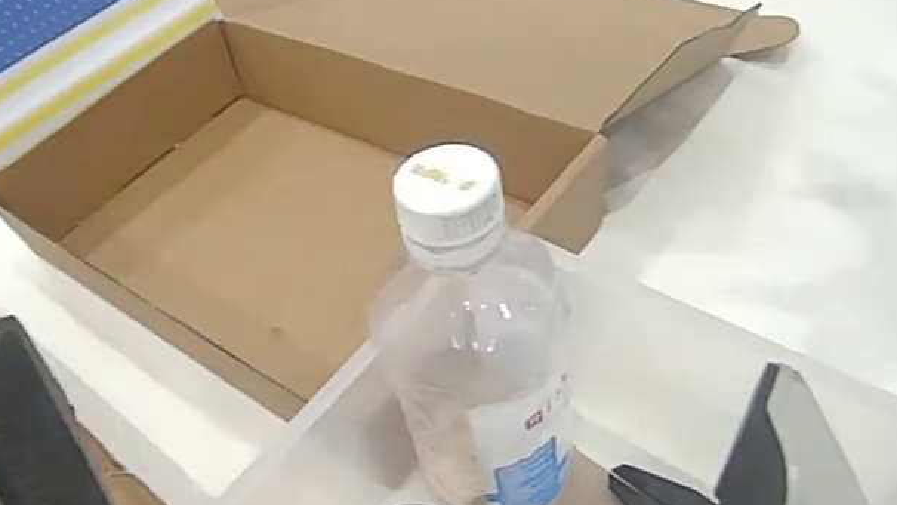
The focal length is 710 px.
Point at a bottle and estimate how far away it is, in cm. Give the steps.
Location: (465, 322)
Opposite edges: (385, 367), (562, 300)
Size in pixels = sqrt((562 - 385)^2 + (367 - 300)^2) = 189 px
Actual size: about 6.2 cm
Distance = focal length * actual size / size in pixels = 710 * 6.2 / 189 = 23.3 cm
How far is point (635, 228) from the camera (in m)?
0.423
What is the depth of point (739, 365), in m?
0.261
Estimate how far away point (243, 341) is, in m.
0.414
